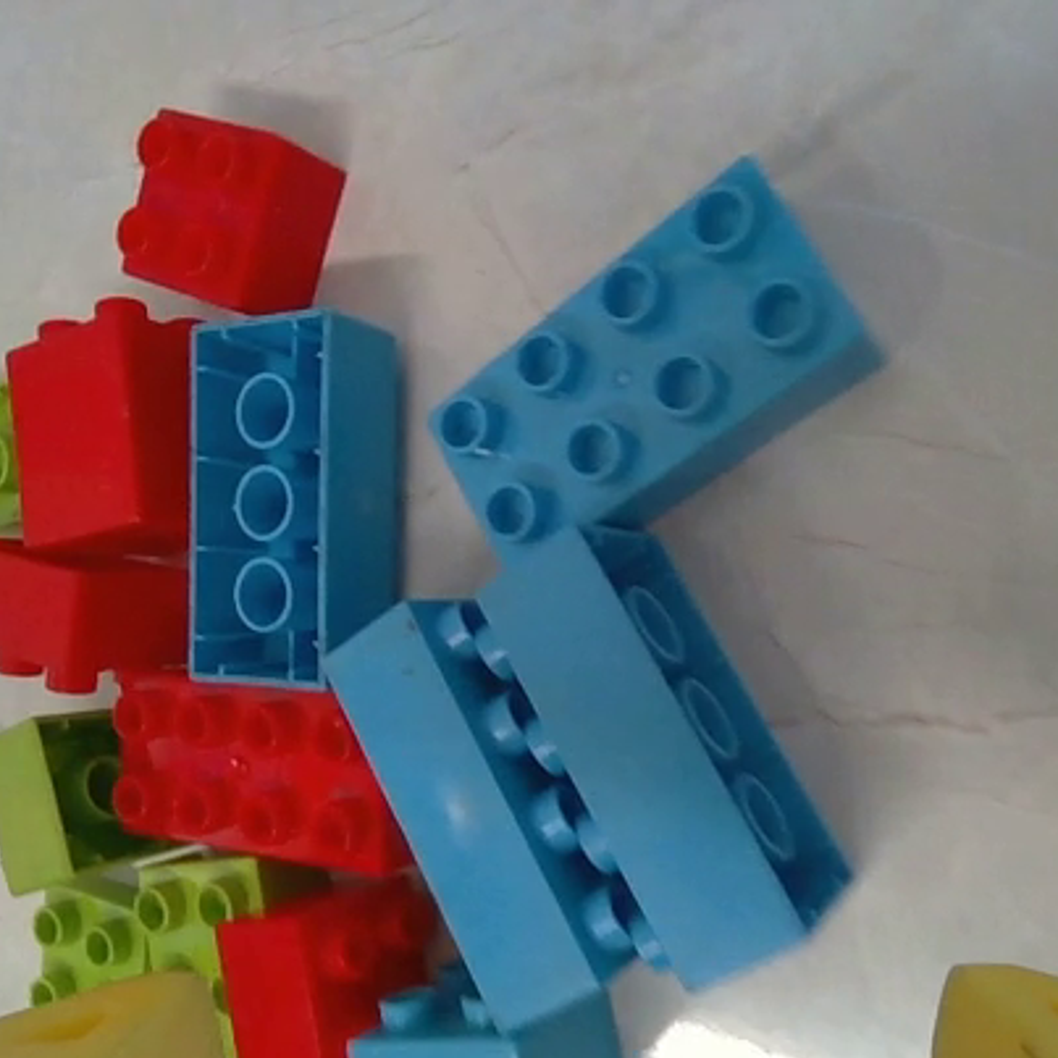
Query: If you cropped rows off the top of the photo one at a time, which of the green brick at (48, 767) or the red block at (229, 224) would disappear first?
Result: the red block
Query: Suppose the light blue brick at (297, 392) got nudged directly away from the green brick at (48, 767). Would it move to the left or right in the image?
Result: right
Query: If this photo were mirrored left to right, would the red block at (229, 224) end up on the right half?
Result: yes
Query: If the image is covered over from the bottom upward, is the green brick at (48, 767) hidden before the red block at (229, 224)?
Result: yes
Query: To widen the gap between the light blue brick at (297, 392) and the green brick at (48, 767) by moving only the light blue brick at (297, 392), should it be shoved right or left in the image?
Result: right
